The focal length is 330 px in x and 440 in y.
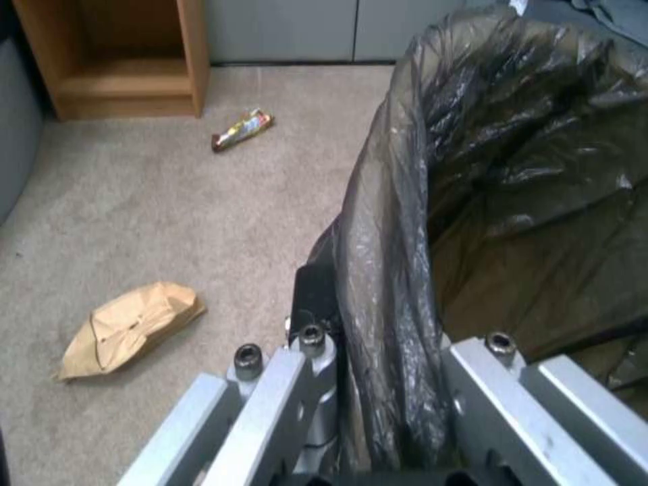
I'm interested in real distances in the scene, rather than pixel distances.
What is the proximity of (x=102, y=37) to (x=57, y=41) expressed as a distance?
21.5 centimetres

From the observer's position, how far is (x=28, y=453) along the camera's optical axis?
0.444 metres

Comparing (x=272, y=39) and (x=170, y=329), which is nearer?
(x=170, y=329)

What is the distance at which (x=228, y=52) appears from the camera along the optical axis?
123.1 cm

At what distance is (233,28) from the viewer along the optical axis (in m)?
1.188

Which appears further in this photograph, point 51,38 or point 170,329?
point 51,38

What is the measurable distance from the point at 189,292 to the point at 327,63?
967mm

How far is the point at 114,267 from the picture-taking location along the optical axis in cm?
65.2

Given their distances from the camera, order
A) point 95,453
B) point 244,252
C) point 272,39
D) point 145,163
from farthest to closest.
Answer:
point 272,39
point 145,163
point 244,252
point 95,453

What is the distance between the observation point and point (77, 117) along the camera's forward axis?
96.8 centimetres

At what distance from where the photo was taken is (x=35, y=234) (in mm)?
673

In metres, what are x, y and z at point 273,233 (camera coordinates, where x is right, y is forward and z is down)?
(-0.114, 0.749, -0.020)

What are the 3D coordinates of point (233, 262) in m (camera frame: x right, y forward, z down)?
(-0.189, 0.692, 0.027)

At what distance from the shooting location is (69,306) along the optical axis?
58.3 cm

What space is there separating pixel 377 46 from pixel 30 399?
1.263 metres

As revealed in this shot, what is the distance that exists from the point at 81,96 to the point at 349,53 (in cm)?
90.3

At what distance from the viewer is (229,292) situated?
25.34 inches
